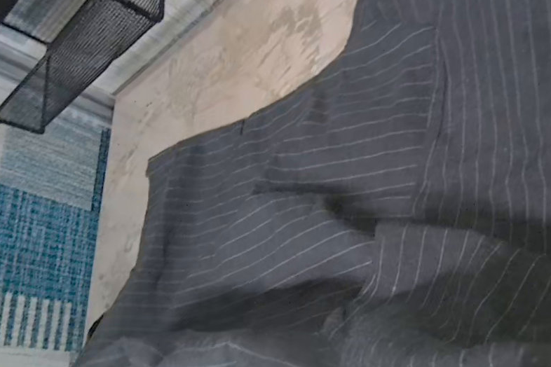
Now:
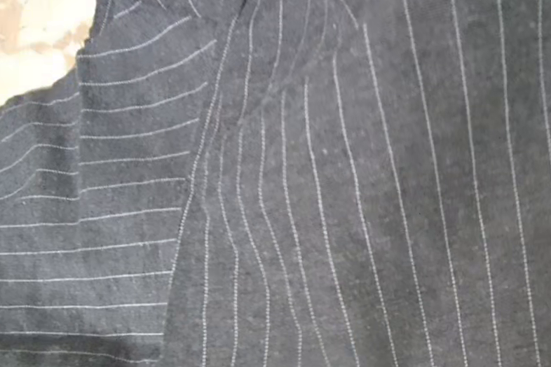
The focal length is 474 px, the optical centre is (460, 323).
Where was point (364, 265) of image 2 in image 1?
[518, 143]
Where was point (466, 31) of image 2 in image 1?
out of view
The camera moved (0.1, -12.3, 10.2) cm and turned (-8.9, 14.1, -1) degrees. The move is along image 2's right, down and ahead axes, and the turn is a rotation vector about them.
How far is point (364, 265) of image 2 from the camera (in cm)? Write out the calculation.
Same point in image 1: (518, 143)
Lens distortion: small, but non-square pixels can throw off triangulation
Depth ≈ 15.6 cm
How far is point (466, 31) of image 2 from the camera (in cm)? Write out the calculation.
Same point in image 1: out of view, so can't triangulate
Depth ≈ 14.6 cm
